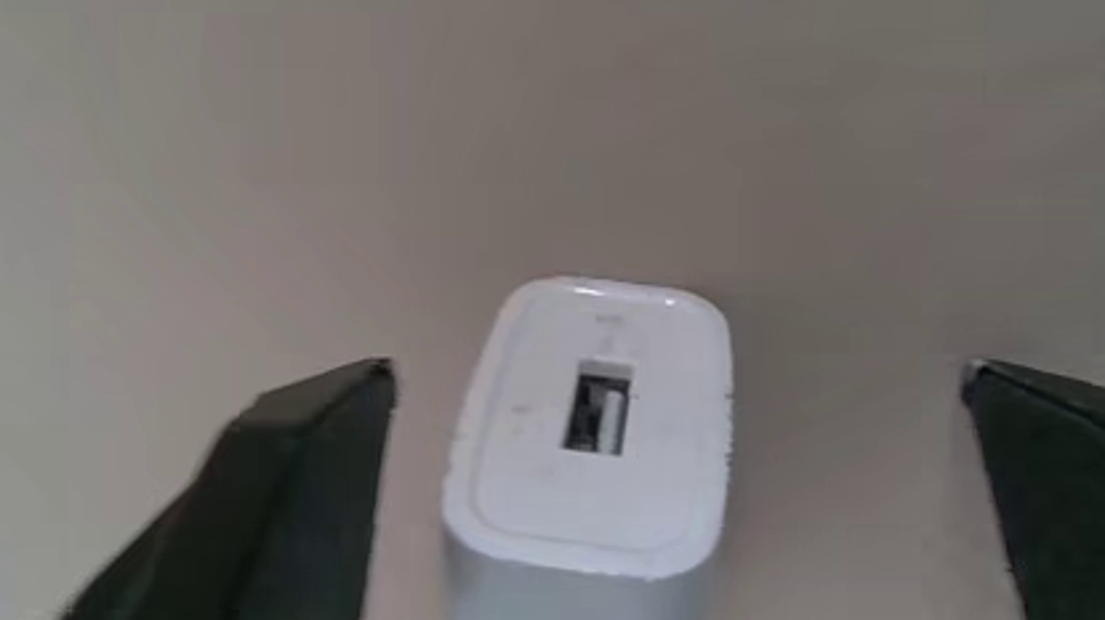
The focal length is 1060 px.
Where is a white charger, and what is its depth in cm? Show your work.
Location: (581, 581)
Endpoints: (447, 560), (700, 592)
Span in the image = √((700 - 447)² + (592 - 560)²) = 255 px
True span ≈ 2.1 cm
Depth = focal length × true span / span in the image = 1060 × 2.1 / 255 = 8.7 cm
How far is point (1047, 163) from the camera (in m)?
0.094
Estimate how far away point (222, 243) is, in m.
0.114
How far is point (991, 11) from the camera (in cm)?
8.7
